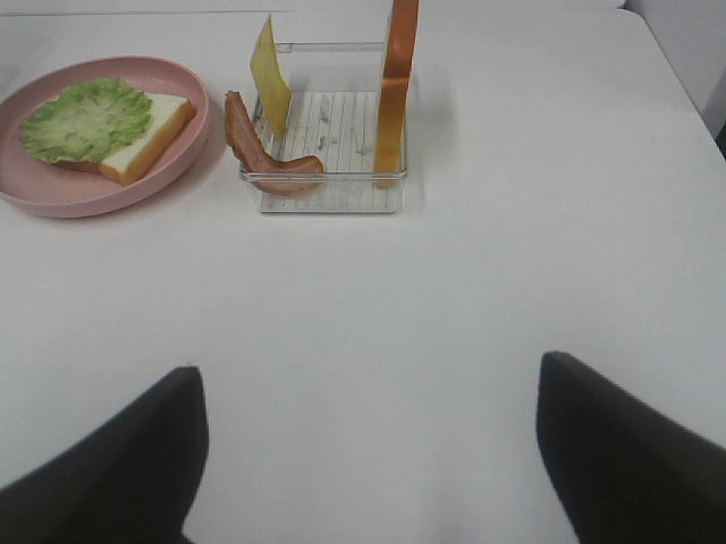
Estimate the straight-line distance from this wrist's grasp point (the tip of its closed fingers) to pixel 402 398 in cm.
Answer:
26.0

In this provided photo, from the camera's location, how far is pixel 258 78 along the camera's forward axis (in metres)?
0.491

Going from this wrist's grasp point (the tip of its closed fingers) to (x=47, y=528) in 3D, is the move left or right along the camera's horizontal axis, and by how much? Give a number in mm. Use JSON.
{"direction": "left", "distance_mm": 36}

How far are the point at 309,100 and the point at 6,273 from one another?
1.018 ft

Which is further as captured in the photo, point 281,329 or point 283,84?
point 283,84

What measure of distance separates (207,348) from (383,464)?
14.7cm

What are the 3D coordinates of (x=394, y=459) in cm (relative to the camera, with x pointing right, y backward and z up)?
(1.9, -34.6, -12.7)

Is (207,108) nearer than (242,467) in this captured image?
No

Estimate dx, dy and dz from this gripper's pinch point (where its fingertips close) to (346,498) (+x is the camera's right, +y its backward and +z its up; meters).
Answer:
(-0.010, -0.213, -0.113)

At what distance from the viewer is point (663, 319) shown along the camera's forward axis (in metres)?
0.404

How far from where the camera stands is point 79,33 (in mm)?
666

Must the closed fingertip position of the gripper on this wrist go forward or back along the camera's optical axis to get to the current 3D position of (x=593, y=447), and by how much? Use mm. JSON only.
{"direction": "back", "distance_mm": 25}

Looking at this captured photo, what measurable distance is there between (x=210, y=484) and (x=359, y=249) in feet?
0.656

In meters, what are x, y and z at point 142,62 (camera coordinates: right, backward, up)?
(-0.223, -0.579, 0.191)

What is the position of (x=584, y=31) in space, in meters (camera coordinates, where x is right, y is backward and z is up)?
(0.248, -0.640, 0.246)

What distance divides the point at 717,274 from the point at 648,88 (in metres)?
0.231

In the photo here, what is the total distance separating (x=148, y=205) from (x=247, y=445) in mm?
239

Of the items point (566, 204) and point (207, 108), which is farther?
point (207, 108)

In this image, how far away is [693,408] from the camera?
36.2 cm

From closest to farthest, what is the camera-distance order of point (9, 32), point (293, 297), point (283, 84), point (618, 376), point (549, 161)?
1. point (618, 376)
2. point (293, 297)
3. point (549, 161)
4. point (283, 84)
5. point (9, 32)

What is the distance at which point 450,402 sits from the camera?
0.368 meters

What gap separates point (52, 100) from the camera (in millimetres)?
545

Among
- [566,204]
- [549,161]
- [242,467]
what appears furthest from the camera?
[549,161]

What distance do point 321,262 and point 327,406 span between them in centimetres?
12.0

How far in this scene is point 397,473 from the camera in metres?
0.342

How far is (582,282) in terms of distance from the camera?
425 mm

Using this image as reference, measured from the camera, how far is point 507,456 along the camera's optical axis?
13.63 inches
